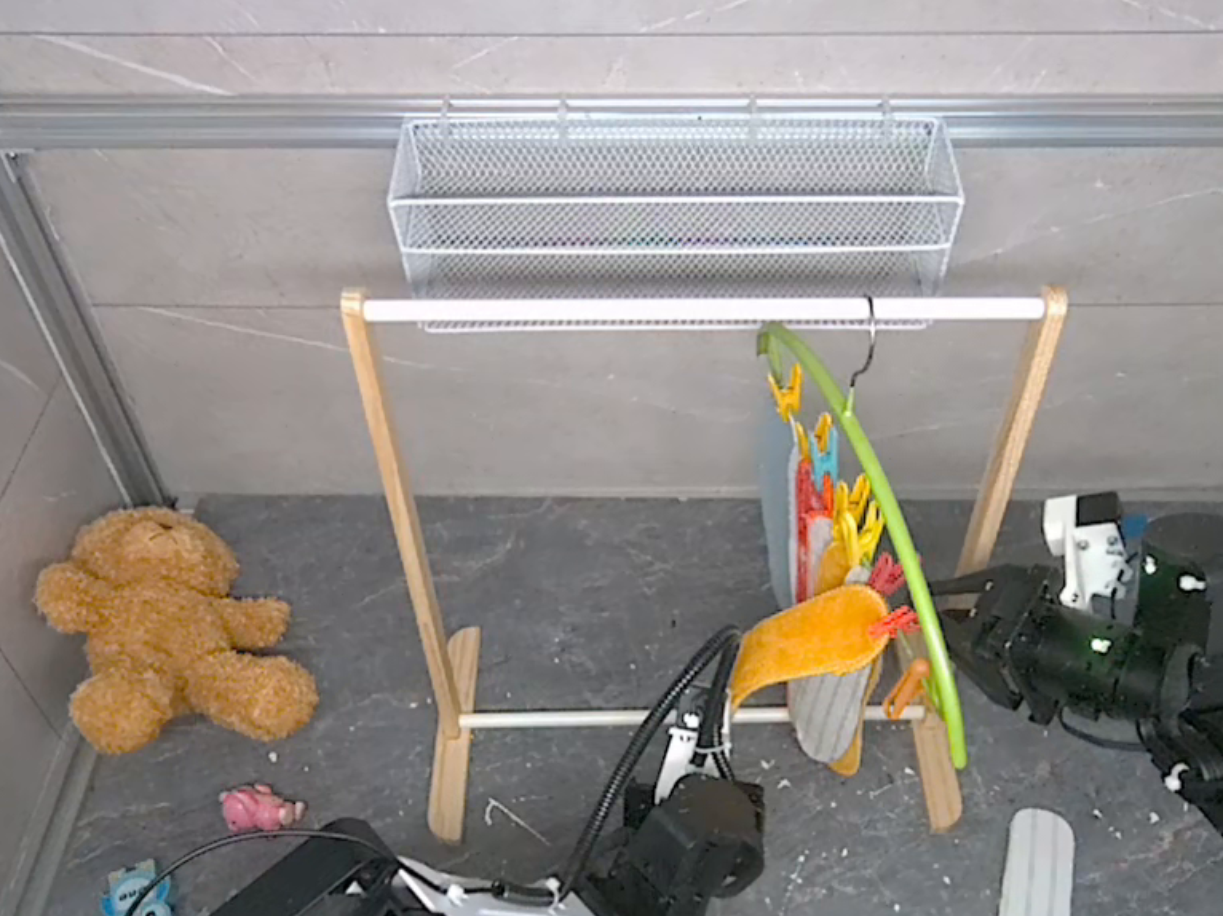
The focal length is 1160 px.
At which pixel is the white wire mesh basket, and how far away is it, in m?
(490, 195), 0.938 m
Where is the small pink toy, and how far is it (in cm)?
(254, 808), 96.5 cm
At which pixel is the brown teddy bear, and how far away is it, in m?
(155, 605), 1.035 m
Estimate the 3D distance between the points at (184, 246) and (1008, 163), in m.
0.726
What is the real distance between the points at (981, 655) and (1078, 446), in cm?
59.4
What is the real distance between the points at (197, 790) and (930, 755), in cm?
64.2
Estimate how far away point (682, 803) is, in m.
0.716
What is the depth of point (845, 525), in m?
0.823
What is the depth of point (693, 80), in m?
0.917
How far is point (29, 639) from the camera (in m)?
1.003
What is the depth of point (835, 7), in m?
0.874
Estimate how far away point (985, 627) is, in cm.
71.8
